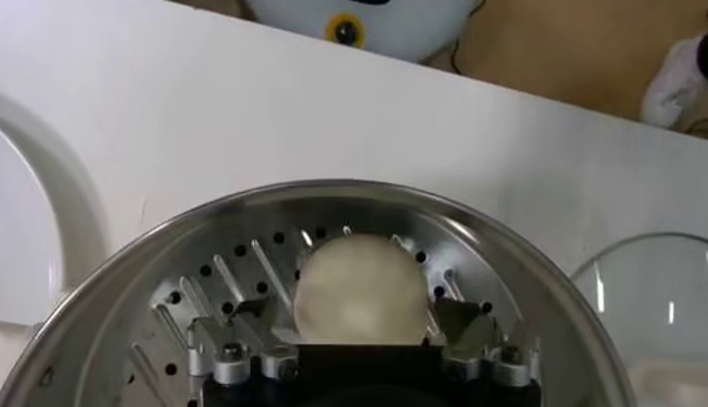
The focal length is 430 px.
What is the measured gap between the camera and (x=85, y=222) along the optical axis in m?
0.37

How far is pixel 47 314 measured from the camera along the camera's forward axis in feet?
1.13

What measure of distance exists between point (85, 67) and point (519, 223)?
17.06 inches

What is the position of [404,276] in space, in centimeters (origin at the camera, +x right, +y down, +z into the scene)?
(2.8, 4.1, 24.3)

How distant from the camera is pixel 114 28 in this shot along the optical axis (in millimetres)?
369

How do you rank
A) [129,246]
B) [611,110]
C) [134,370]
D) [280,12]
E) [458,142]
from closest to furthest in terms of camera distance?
[129,246] → [134,370] → [458,142] → [280,12] → [611,110]

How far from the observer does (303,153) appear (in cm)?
40.2

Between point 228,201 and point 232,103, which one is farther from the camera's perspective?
point 232,103

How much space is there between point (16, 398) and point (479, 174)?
1.274 feet

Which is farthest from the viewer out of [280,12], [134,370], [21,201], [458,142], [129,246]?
[280,12]

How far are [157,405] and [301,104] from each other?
27.1 centimetres

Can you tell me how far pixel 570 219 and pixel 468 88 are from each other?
173mm

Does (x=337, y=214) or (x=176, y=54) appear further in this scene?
(x=176, y=54)

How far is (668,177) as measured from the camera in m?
0.47

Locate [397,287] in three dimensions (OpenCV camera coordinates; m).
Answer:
(0.024, 0.047, 0.240)

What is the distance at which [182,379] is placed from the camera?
0.792ft

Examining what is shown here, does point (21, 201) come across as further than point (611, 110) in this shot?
No

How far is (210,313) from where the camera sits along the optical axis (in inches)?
9.50

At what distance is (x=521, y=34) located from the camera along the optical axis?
4.129 feet

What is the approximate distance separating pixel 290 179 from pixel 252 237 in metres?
0.16

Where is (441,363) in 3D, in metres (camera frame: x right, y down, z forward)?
(0.031, 0.058, 0.155)

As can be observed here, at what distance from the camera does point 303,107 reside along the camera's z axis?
40.1 cm

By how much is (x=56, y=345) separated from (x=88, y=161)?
0.795 feet
